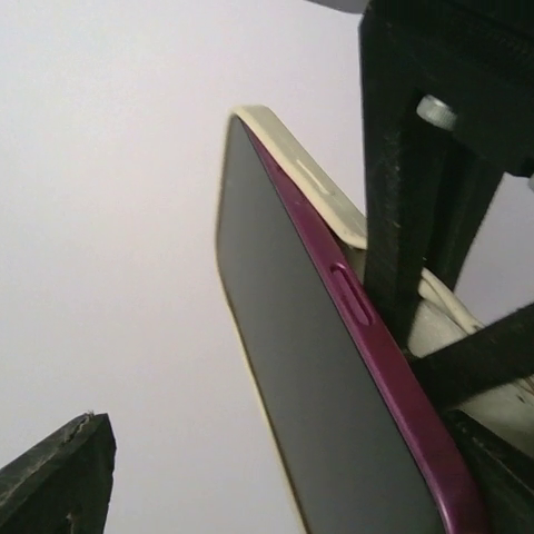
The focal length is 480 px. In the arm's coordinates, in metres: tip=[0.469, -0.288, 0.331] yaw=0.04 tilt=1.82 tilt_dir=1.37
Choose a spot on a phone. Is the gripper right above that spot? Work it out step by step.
Phone: at (287, 356)
Where the gripper would land: (356, 524)
Gap right in the picture ≈ 0.008 m, ignoring height (the point only appears left of the landing spot because of the viewpoint)
Gap up in the picture ≈ 0.042 m
Picture right, in the arm's axes = (cos(yaw), sin(yaw)) = (cos(0.04), sin(0.04)) = (0.999, 0.040)
Picture up, in the arm's axes = (-sin(yaw), cos(yaw)) = (-0.040, 0.999)
Move = gap right × picture right + gap up × picture up = 0.008 × (0.999, 0.040) + 0.042 × (-0.040, 0.999) = (0.006, 0.042) m
Goal = tip + move = (0.469, -0.288) + (0.006, 0.042) = (0.475, -0.246) m
Distance to move = √(0.006² + 0.042²) = 0.042 m
Lined up (within 0.02 m)? 0.042 ≥ 0.02, so no
